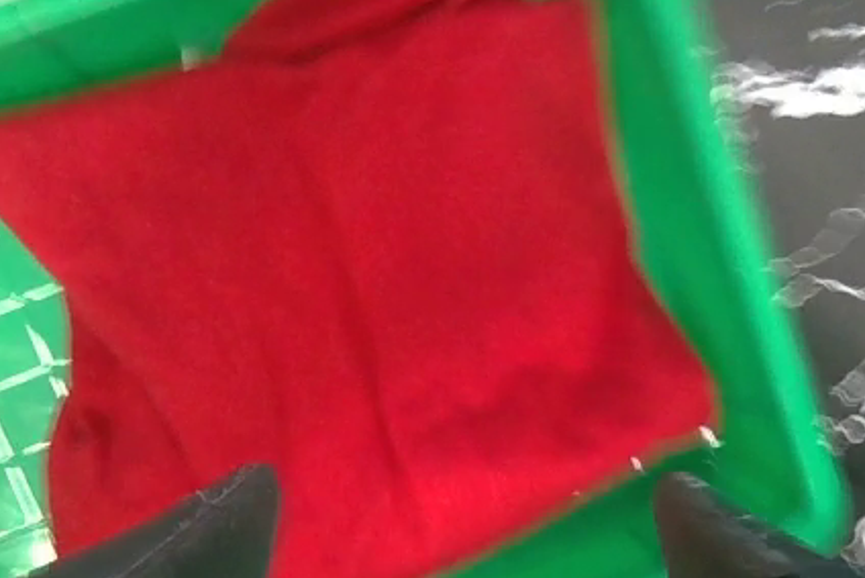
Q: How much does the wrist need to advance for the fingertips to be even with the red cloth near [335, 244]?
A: 4.8 inches forward.
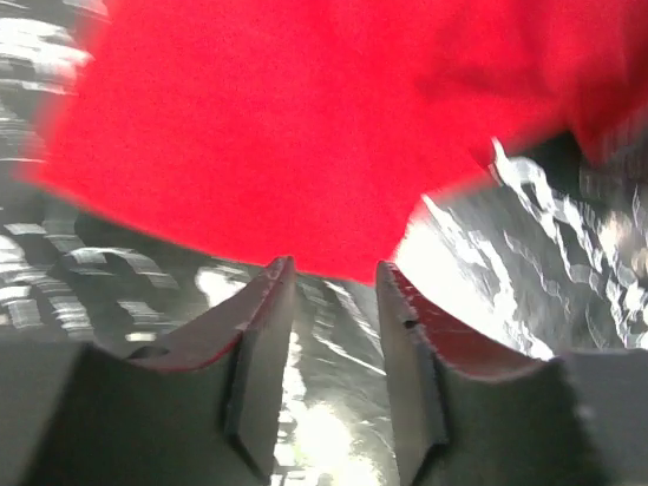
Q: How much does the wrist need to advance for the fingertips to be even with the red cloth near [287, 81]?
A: 4.8 inches forward.
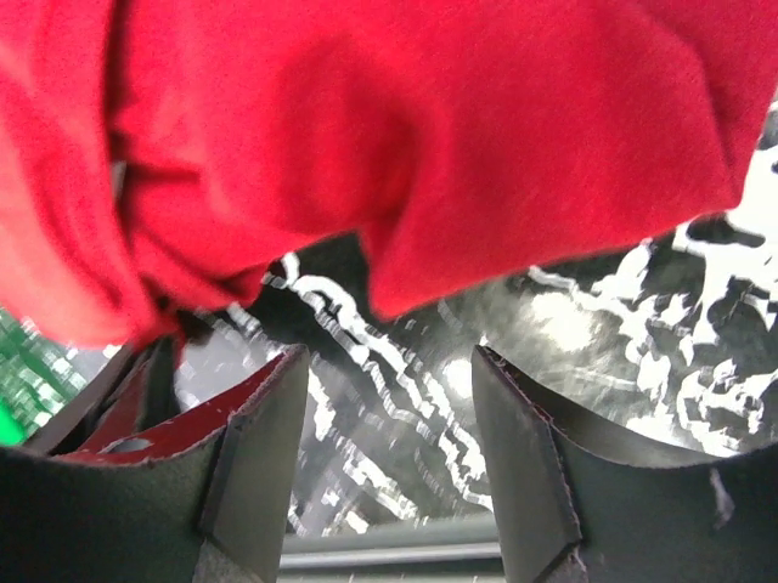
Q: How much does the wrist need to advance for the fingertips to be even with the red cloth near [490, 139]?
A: 0.4 inches forward.
